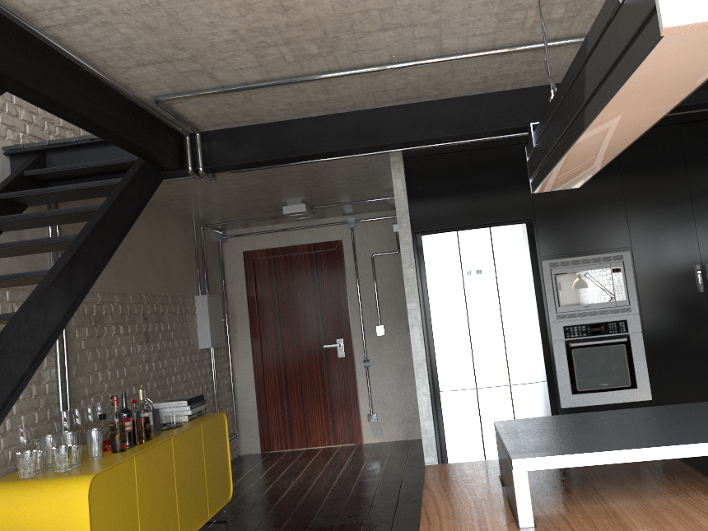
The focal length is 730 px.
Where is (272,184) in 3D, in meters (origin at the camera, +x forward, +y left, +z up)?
(5.81, 0.66, 0.65)

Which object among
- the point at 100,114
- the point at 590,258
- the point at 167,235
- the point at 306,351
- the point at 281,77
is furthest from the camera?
the point at 306,351

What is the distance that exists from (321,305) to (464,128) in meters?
4.50

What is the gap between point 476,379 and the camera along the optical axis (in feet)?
16.1

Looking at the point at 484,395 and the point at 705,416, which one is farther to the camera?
the point at 484,395

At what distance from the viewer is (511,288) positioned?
16.1ft

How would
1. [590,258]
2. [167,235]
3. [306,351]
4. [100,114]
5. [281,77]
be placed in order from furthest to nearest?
[306,351], [167,235], [590,258], [281,77], [100,114]

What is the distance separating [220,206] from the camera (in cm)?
657

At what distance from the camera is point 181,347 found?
21.8 ft

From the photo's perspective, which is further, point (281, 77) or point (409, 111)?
point (409, 111)

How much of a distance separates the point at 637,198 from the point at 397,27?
8.90 feet

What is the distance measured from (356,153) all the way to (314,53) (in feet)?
3.35

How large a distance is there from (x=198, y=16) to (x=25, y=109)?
2345mm

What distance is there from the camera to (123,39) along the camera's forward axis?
268cm

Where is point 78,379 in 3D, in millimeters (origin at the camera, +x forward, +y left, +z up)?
(4715, 1765, -726)

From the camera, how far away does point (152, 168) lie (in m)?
3.86

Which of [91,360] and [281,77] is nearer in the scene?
[281,77]

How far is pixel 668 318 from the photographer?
480 centimetres

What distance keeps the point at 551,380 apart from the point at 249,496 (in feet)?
8.73

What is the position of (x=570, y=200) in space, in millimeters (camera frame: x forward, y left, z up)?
(4918, -1471, 442)

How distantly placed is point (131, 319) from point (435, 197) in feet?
8.19

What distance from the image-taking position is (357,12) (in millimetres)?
2652

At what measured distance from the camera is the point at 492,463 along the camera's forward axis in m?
2.93
